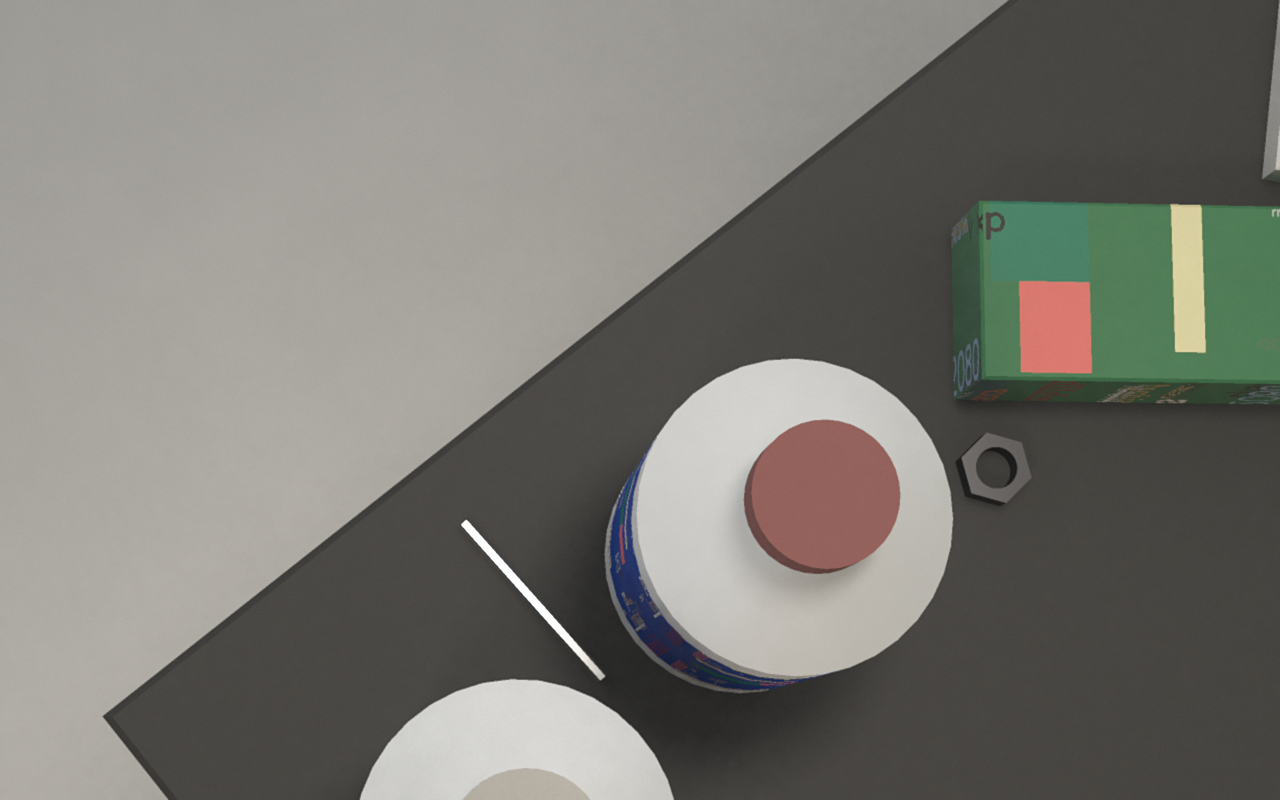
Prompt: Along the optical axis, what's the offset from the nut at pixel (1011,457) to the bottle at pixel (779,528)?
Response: Around -146mm

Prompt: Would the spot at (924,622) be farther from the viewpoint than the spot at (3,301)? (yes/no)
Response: No

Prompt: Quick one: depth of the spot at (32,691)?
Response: Around 1534mm

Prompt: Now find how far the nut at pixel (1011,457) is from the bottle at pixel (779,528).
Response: Around 161mm

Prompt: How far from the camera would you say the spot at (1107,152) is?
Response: Around 691mm

